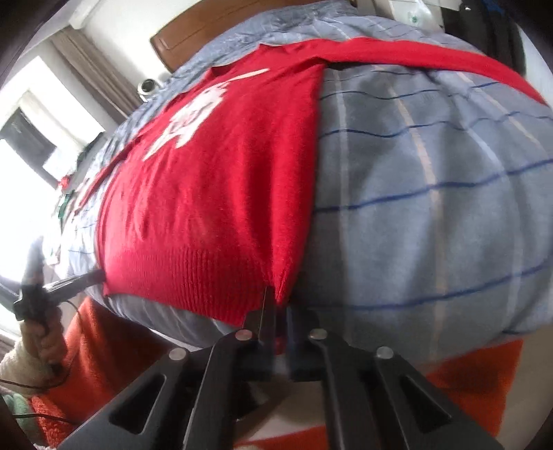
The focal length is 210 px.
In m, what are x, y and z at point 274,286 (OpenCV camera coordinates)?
(-0.002, 0.024, 0.103)

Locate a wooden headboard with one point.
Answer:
(214, 31)

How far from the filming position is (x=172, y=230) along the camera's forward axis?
13.7 cm

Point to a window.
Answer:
(31, 145)

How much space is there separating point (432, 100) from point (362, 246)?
0.440 feet

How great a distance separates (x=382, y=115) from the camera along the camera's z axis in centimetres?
11.2

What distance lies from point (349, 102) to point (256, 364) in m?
0.165

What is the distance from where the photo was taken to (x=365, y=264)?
8.6cm

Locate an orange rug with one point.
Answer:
(96, 349)

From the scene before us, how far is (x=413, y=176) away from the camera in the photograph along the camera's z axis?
8.6 cm

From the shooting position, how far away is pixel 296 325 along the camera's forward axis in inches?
3.21

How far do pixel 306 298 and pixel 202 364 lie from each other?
56 millimetres

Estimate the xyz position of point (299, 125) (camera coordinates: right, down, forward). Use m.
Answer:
(0.013, -0.072, 0.124)

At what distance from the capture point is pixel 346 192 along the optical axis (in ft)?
0.334

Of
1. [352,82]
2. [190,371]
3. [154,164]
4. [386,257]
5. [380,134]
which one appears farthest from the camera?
[154,164]

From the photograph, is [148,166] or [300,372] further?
[148,166]

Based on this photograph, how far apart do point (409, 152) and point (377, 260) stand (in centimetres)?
6.2

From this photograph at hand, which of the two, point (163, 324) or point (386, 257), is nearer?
point (386, 257)

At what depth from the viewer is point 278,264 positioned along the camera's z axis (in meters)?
0.104

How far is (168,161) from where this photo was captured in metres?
0.176
